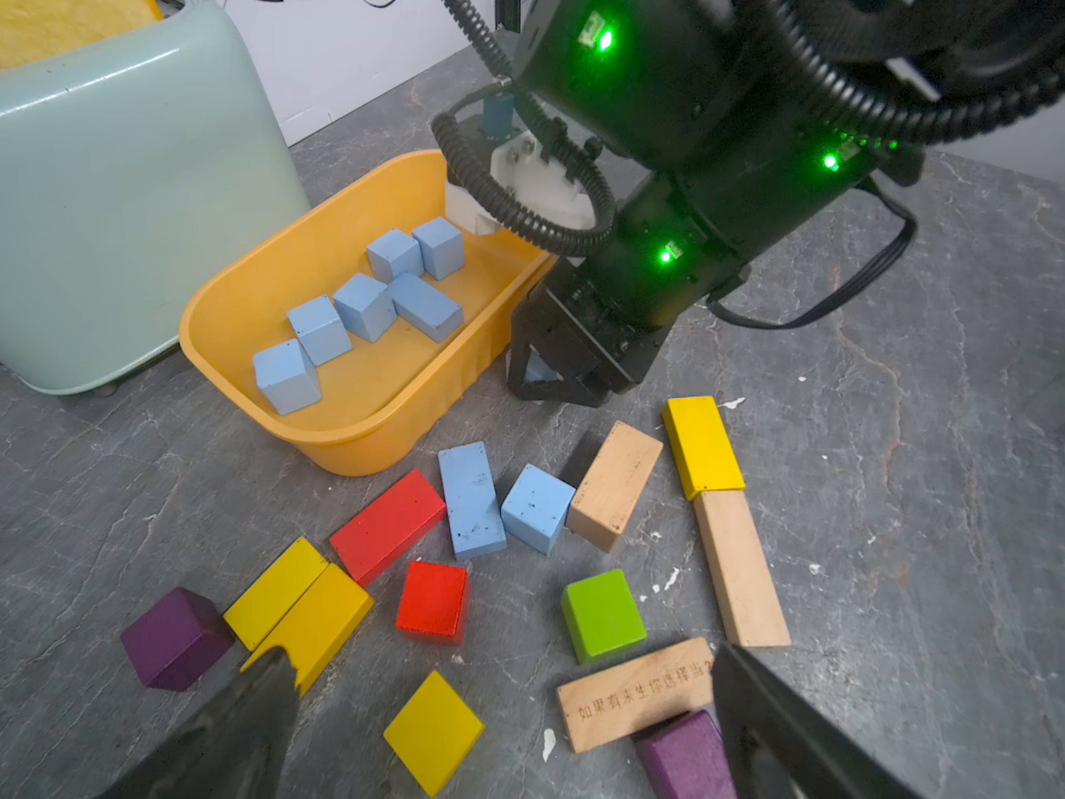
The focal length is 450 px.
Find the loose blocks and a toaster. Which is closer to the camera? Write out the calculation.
Loose blocks: at (431, 599), depth ≈ 21.3 cm
Toaster: at (74, 207), depth ≈ 24.5 cm
Comparison: 21.3 < 24.5
Closer to the camera: loose blocks
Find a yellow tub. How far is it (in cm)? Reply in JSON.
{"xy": [350, 443], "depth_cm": 23.1}
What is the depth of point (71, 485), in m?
0.282
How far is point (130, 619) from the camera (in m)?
0.239
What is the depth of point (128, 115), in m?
0.244
